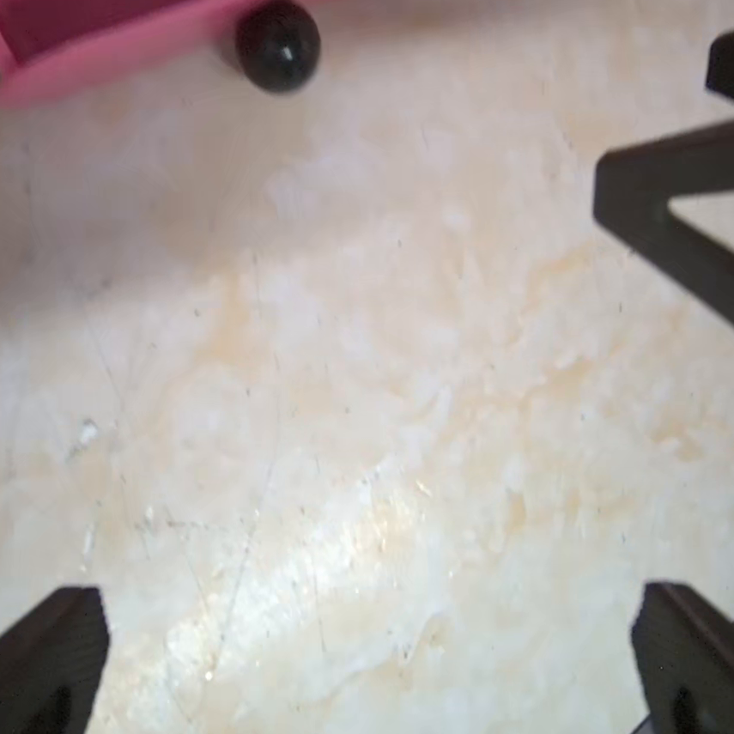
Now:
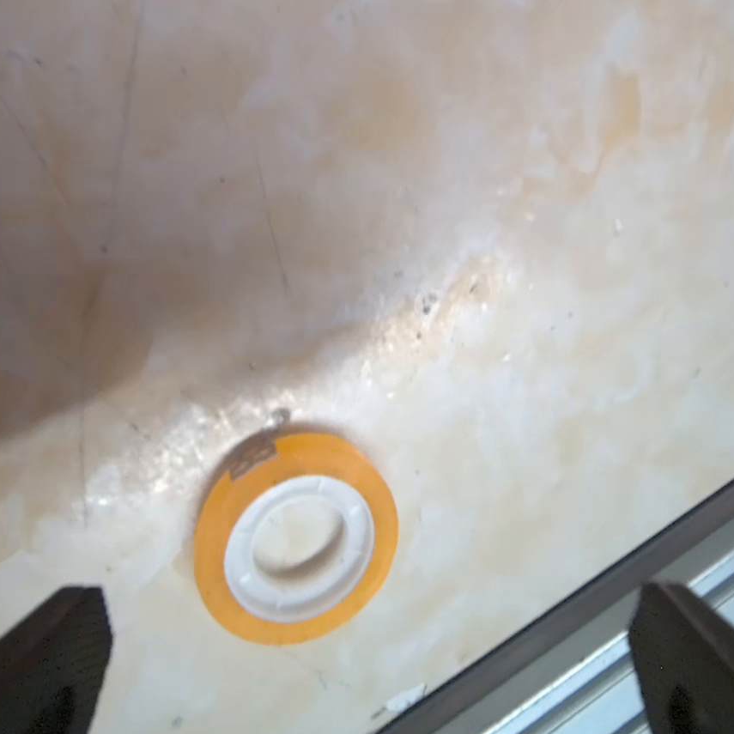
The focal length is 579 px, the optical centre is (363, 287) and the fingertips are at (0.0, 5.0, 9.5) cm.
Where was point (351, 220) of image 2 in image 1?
[364, 600]
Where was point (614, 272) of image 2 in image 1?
[517, 615]
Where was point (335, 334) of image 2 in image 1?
[350, 679]
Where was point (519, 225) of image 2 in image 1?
[460, 592]
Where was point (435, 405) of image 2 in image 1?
[409, 725]
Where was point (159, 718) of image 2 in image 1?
out of view
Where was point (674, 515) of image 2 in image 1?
out of view
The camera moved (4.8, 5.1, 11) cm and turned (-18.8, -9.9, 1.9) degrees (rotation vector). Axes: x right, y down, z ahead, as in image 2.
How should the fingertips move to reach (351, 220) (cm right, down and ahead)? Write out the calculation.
Match in image 1: (364, 600)
Lens distortion: small, but non-square pixels can throw off triangulation
Depth: about 14.1 cm
Right of the camera = (x - centre x) * depth / focal length = (351 - 363) * 14.1 / 579 = -0.3 cm
Down from the camera = (y - centre y) * depth / focal length = (220 - 287) * 14.1 / 579 = -1.6 cm
From the fingertips = (right, down, depth) - fingertips = (-0.3, -1.6, 14.1) - (0.0, 5.0, 9.5) = (-0.3, -6.6, 4.6) cm
If I closed now, would that point be between the fingertips? no
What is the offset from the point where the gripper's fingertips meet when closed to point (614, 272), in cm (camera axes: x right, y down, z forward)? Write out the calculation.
Match in image 1: (517, 615)
Lens distortion: small, but non-square pixels can throw off triangulation
Depth: about 17.0 cm
Right of the camera = (x - centre x) * depth / focal length = (614 - 363) * 17.0 / 579 = 7.4 cm
Down from the camera = (y - centre y) * depth / focal length = (272 - 287) * 17.0 / 579 = -0.4 cm
From the fingertips = (right, down, depth) - fingertips = (7.4, -0.4, 17.0) - (0.0, 5.0, 9.5) = (7.4, -5.4, 7.5) cm
If I closed now, would that point be between the fingertips? no
